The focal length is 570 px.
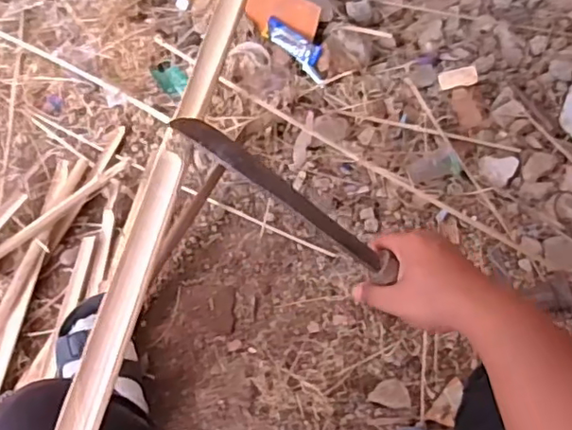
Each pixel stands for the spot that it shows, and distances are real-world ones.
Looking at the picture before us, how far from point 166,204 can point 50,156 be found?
82.3 centimetres

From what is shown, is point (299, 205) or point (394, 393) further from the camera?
point (394, 393)

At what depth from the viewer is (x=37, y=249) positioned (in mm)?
1015

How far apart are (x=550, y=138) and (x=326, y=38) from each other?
50.6 cm

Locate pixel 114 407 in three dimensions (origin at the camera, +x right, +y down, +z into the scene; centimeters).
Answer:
(-13.0, 14.7, 44.5)

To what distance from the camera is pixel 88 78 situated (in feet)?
4.02

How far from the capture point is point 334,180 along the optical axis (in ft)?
3.64

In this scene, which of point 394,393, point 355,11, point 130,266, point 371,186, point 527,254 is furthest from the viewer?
point 355,11

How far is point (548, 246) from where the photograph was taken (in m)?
0.98

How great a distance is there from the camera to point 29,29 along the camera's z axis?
4.286 ft

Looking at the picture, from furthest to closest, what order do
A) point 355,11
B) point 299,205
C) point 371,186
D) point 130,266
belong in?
point 355,11
point 371,186
point 299,205
point 130,266

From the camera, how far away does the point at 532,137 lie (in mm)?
1108

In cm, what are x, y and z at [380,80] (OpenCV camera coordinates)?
(20.4, -29.0, 121.0)

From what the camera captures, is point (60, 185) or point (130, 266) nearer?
point (130, 266)

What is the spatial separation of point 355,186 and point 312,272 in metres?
0.21

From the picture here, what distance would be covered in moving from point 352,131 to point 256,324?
0.44 m

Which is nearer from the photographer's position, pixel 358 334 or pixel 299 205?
pixel 299 205

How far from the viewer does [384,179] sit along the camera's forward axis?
3.544 ft

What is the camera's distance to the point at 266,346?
0.93 metres

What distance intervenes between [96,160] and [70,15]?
0.41m

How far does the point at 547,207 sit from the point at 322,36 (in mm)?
587

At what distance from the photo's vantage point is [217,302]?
96.1 centimetres

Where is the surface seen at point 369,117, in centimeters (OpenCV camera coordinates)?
(17.1, -19.8, 115.3)
